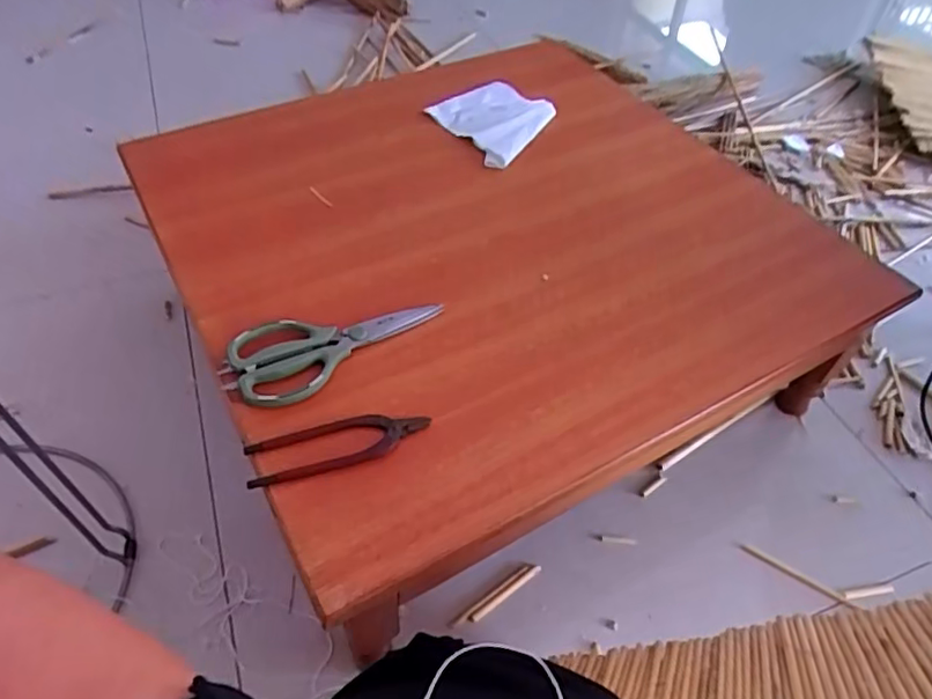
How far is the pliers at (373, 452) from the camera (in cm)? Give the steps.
Opposite edges: (247, 487), (430, 419)
Actual size parallel to the image plane ≈ 17.2 cm
Size in the image = √((430 − 247)² + (487 − 419)²) = 195 px
Focal length ≈ 650 px
Depth = focal length × actual size / size in the image = 650 × 17.2 / 195 = 57.3 cm
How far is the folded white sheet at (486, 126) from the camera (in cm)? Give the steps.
Opposite edges: (434, 104), (507, 167)
Actual size parallel to the image plane ≈ 14.9 cm
Size in the image = √((507 − 434)² + (167 − 104)²) = 96 px
Depth = focal length × actual size / size in the image = 650 × 14.9 / 96 = 100.9 cm
